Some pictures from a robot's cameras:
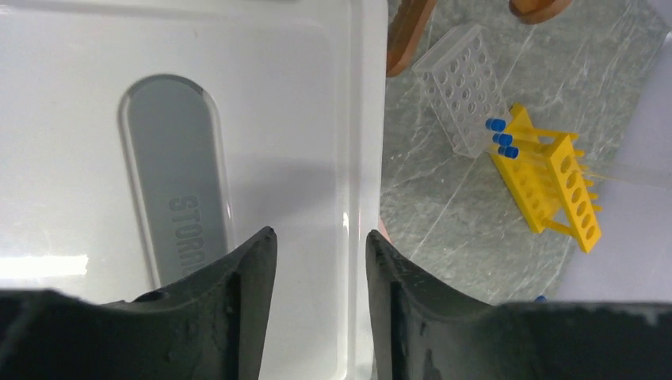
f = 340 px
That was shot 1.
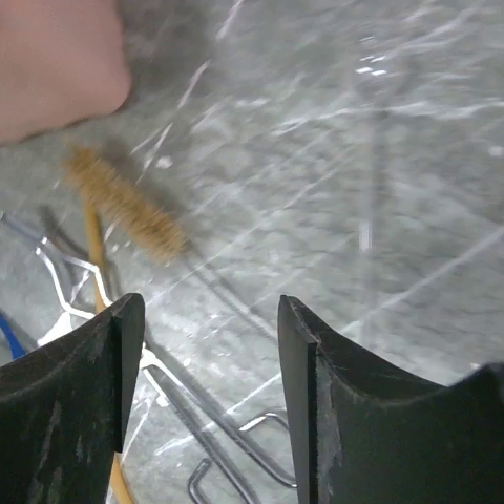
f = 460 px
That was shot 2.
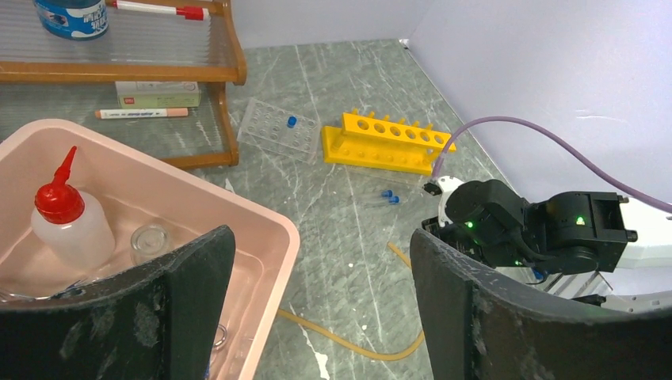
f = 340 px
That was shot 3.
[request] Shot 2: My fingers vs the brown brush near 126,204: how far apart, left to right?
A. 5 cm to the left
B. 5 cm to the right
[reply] A. 5 cm to the left
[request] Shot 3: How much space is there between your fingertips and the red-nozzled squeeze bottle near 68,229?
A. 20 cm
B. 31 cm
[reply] B. 31 cm
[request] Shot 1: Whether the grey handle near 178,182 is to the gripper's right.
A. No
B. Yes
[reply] A. No
